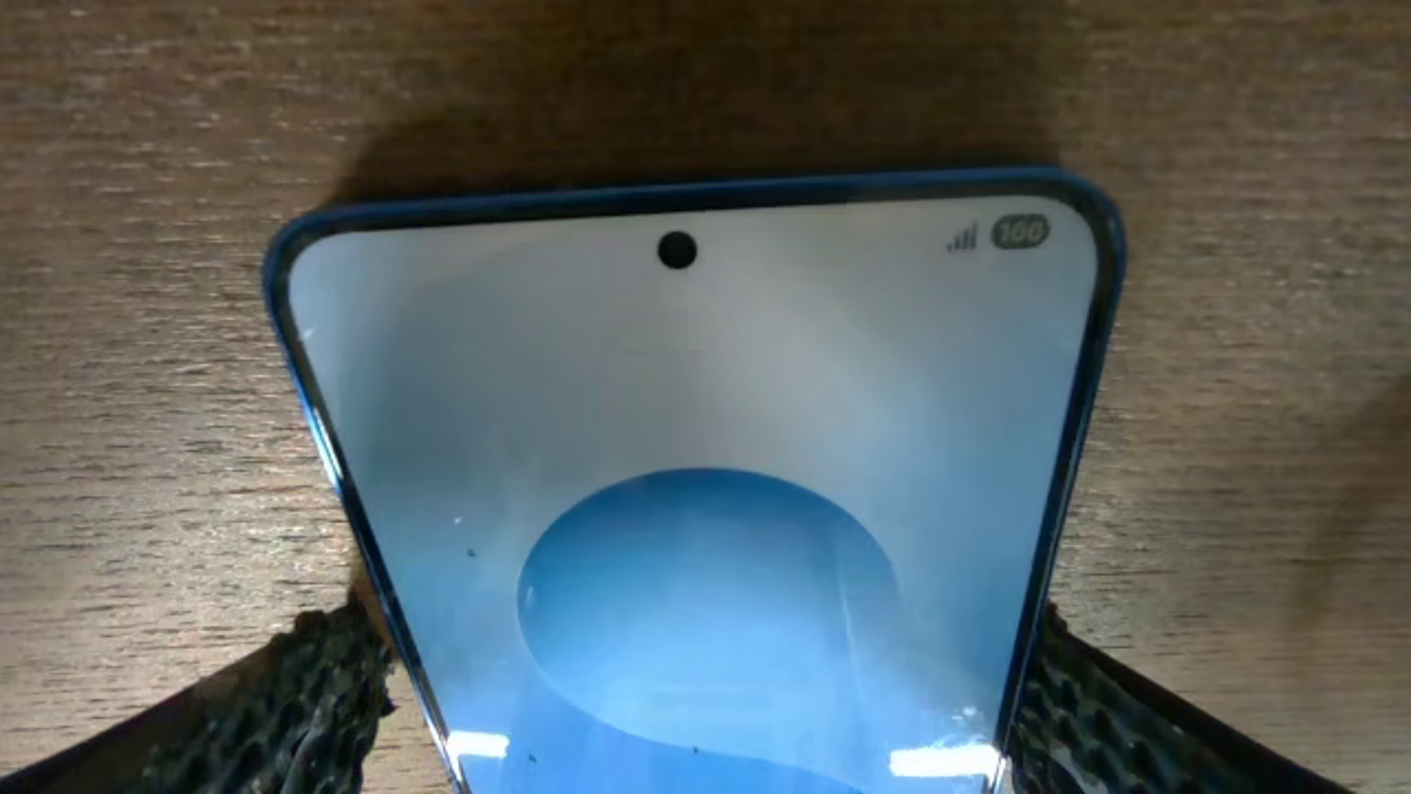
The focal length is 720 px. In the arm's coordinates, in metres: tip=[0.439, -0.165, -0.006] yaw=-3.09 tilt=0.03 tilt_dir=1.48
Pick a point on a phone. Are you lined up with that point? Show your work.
Phone: pixel (697, 406)
Spot straight below the gripper: (699, 652)
Error right in the picture: about 0.000 m
Error up in the picture: about 0.041 m
Picture right, in the arm's axes = (cos(yaw), sin(yaw)) = (cos(-3.09), sin(-3.09)) = (-0.999, -0.052)
Picture up, in the arm's axes = (-sin(yaw), cos(yaw)) = (0.052, -0.999)
Move = error right * picture right + error up * picture up = 0.000 * (-0.999, -0.052) + 0.041 * (0.052, -0.999) = (0.002, -0.041) m
Goal = tip + move = (0.439, -0.165) + (0.002, -0.041) = (0.441, -0.206) m
Distance to move = sqrt(0.002^2 + (-0.041)^2) = 0.041 m
Lined up (within 0.02 m)? 0.041 >= 0.02, so no
